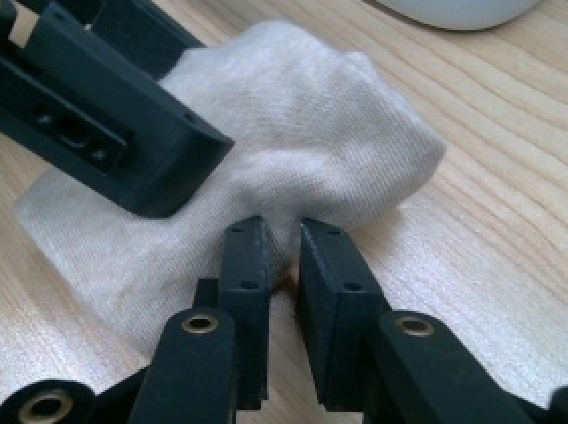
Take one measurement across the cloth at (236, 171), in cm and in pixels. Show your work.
Physical size: about 7.8 cm
Opposite edges: (77, 295), (372, 66)
Apparent size = sqrt((372 - 77)^2 + (295 - 66)^2) = 373 px
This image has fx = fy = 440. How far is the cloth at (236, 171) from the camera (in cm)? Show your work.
Distance = focal length * physical size / apparent size = 440 * 7.8 / 373 = 9.2 cm
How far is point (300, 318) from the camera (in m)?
0.09
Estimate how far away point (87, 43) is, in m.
0.07
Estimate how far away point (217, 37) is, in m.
0.15
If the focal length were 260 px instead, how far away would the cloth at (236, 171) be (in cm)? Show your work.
Distance = focal length * physical size / apparent size = 260 * 7.8 / 373 = 5.4 cm
